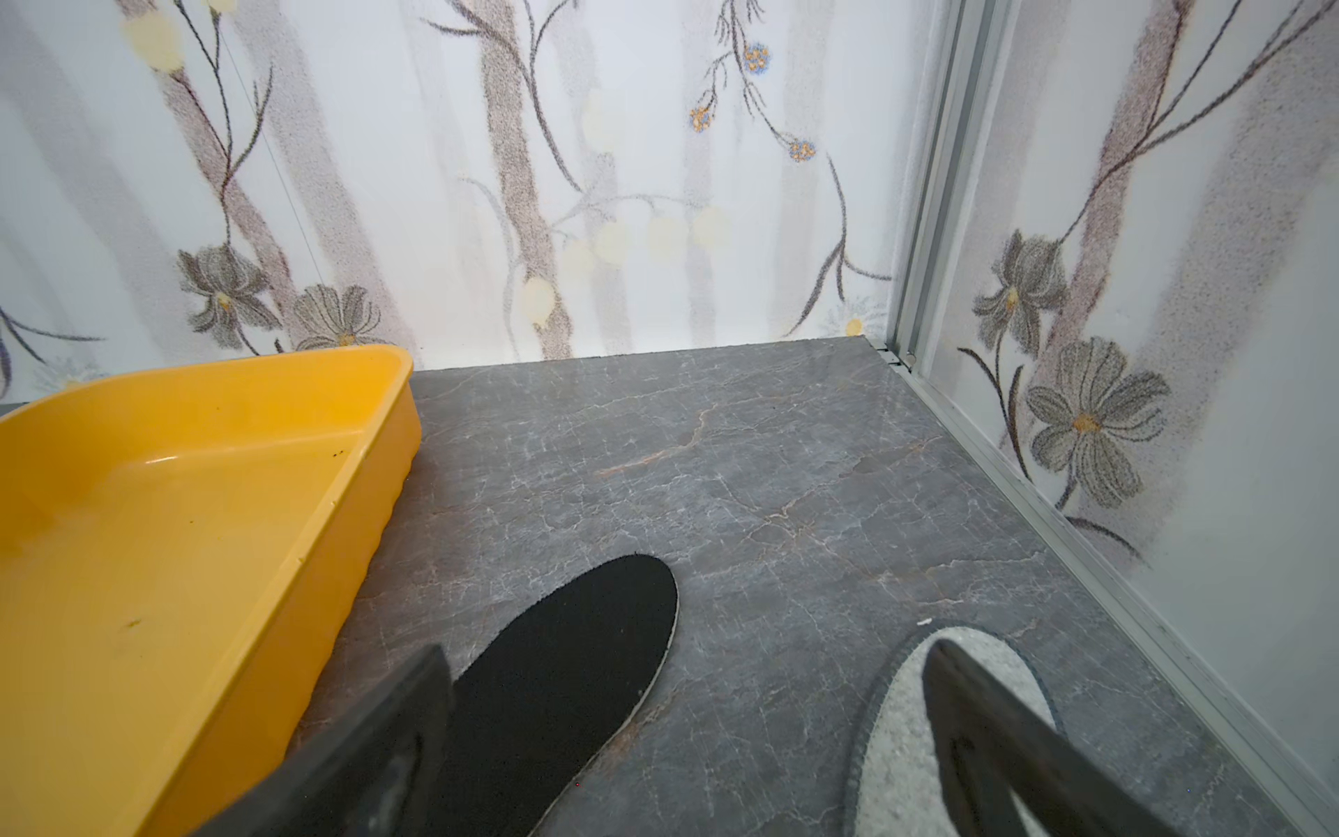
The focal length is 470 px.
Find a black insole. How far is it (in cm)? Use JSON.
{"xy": [555, 684], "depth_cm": 21.9}
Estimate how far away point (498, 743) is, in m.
0.20
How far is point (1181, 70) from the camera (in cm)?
26.7
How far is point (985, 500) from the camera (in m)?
0.32
